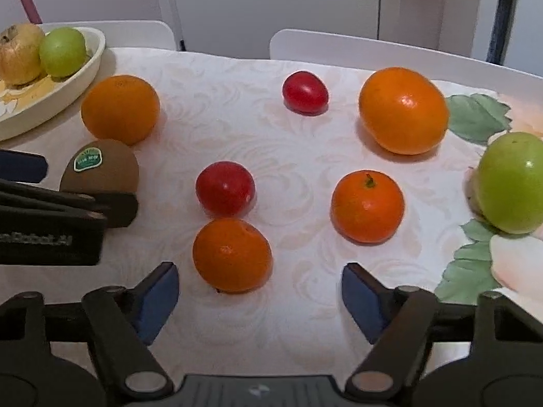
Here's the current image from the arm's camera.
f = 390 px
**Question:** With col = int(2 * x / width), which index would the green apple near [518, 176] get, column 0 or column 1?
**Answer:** column 1

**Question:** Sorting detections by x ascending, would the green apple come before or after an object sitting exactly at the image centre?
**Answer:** after

